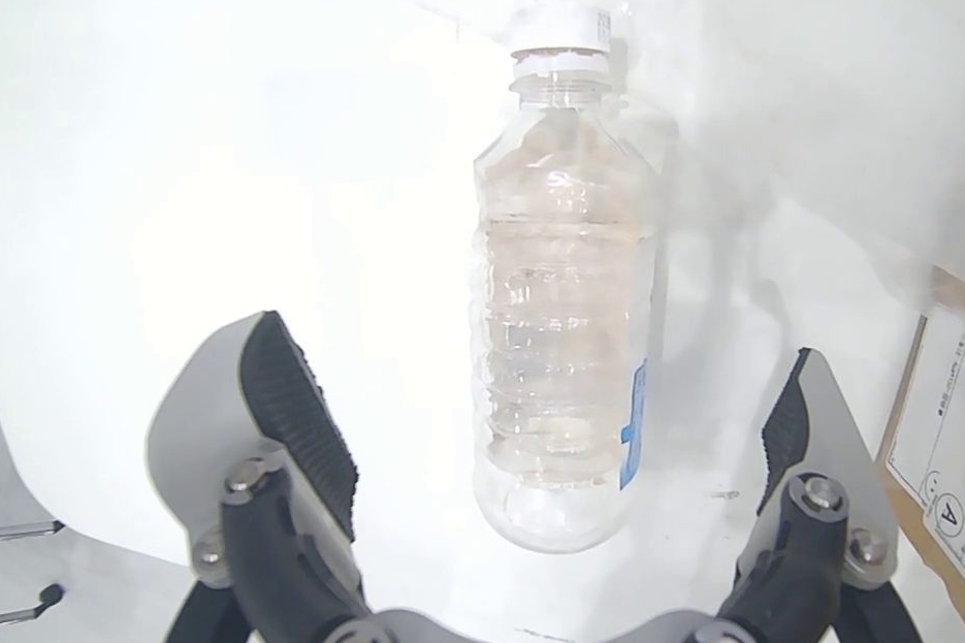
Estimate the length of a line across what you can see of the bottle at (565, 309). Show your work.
Actual size ≈ 17.4 cm
Opposite edges: (565, 6), (565, 551)
Size in the image = 551 - 6 = 545 px
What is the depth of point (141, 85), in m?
0.198
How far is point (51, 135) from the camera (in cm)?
21.2
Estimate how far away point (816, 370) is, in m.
0.117
